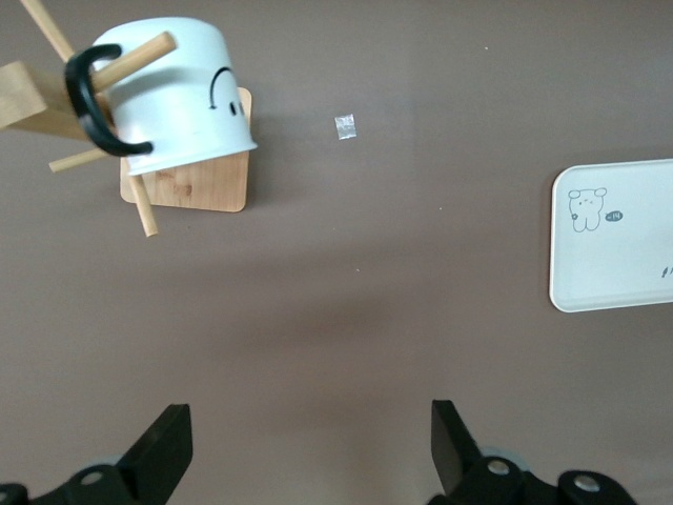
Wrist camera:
Estimate depth: the surface at (506, 129). Answer in a sentence. Looking through the camera, the surface at (506, 129) is about 56.7 cm away.
Estimate depth: the surface at (431, 326). Answer in a sentence. Looking through the camera, the surface at (431, 326) is about 61.1 cm away.
Estimate depth: the surface at (405, 209). Answer in a sentence. Looking through the camera, the surface at (405, 209) is about 57.5 cm away.
Estimate depth: the surface at (26, 20). Answer in a sentence. Looking through the camera, the surface at (26, 20) is about 49.3 cm away.
Estimate depth: the surface at (249, 224). Answer in a sentence. Looking through the camera, the surface at (249, 224) is about 56.0 cm away.
Estimate depth: the surface at (600, 445). Answer in a sentence. Looking through the camera, the surface at (600, 445) is about 67.7 cm away.
In the actual world, the surface at (195, 98) is how far from the surface at (506, 129)? Answer in a sentence. distance from the surface at (195, 98) to the surface at (506, 129) is roughly 45.9 cm
